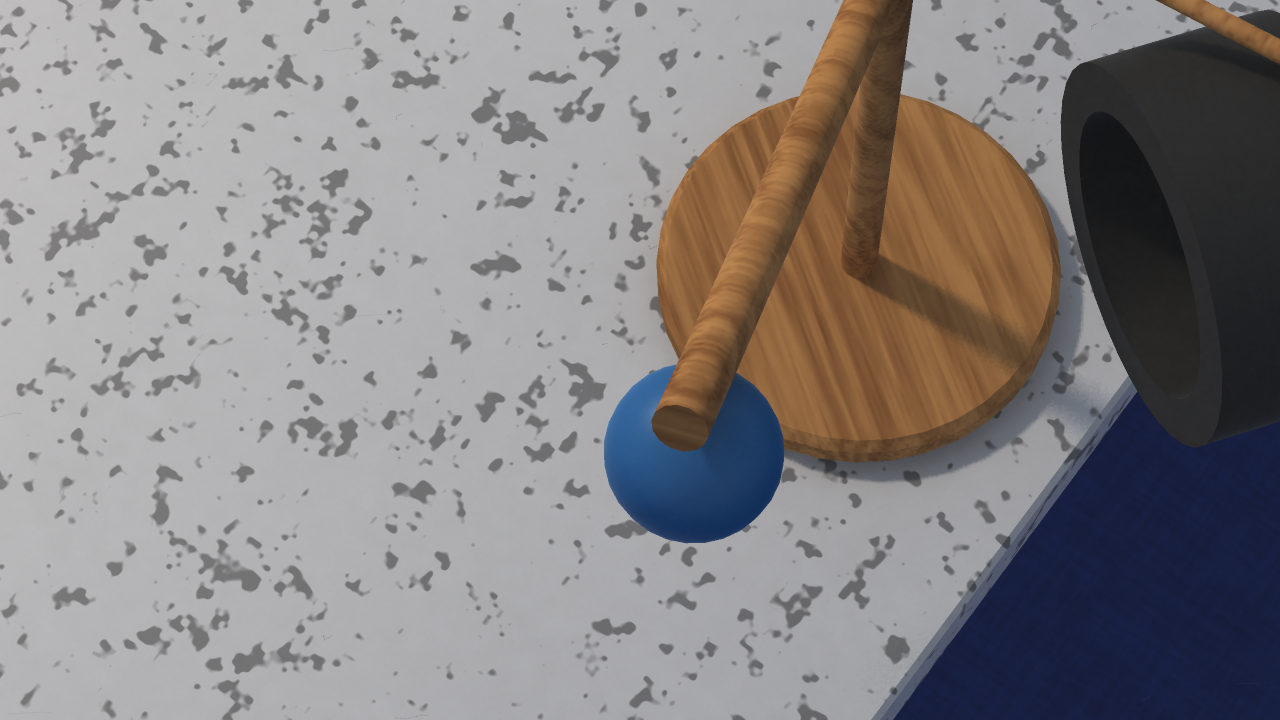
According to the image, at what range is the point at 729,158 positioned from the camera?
3.102ft

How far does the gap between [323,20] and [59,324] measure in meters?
0.141

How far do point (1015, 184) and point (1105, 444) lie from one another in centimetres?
66.6

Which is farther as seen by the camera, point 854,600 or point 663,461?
point 854,600

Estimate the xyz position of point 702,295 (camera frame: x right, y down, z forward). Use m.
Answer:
(0.020, -0.021, 0.925)

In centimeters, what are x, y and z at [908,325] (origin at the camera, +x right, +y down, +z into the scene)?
(8.6, -1.1, 92.0)

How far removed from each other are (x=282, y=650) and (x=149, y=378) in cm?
10.5

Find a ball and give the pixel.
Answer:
(699,477)

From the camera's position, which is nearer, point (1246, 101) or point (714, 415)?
point (714, 415)

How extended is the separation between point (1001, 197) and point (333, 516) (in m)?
0.241

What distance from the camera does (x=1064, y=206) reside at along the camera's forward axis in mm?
952

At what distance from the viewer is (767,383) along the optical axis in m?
0.912

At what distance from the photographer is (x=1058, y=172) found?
3.140 feet

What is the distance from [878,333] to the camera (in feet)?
3.015

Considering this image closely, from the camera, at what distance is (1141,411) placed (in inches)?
62.67

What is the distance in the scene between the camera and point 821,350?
917 mm

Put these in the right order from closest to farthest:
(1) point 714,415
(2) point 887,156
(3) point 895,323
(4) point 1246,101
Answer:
(1) point 714,415
(4) point 1246,101
(2) point 887,156
(3) point 895,323

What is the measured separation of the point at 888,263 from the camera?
92.9cm
